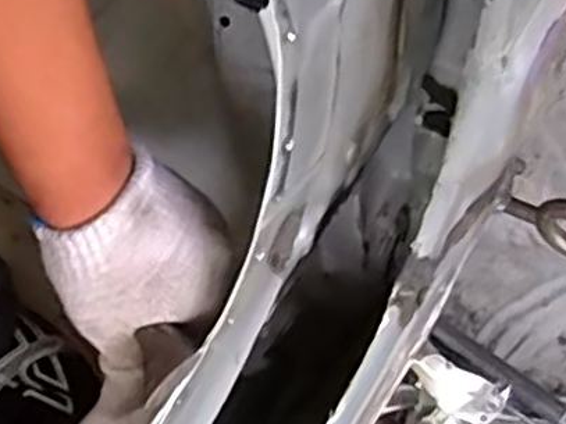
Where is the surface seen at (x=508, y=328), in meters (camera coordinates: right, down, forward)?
(0.265, 0.138, 1.028)

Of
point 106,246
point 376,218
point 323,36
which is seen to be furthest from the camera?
point 376,218

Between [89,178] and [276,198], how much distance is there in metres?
0.092

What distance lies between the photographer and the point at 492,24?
1.181ft

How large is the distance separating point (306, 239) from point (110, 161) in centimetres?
11.9

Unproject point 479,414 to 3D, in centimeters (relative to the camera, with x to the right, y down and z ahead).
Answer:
(15.0, 15.6, 66.7)

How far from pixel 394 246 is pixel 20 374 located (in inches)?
11.20

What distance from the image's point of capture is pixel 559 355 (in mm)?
990

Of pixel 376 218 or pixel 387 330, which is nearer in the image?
pixel 387 330

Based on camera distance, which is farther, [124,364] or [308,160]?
[124,364]

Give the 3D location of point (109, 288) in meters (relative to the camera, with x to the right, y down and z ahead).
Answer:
(-0.088, 0.039, 0.443)

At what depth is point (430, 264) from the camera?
454 millimetres

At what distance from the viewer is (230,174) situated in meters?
0.671

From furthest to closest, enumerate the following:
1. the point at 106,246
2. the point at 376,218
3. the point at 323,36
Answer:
the point at 376,218 > the point at 106,246 > the point at 323,36

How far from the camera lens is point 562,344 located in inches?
39.17

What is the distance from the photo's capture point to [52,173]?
417mm

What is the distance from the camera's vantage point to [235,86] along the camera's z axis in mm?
648

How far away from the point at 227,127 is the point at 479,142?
28.8cm

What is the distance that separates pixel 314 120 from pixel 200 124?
27.6cm

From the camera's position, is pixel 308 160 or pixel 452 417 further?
pixel 452 417

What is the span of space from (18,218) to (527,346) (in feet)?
1.979

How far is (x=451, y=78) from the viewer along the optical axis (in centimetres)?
54.9

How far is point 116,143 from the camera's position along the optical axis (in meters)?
0.436
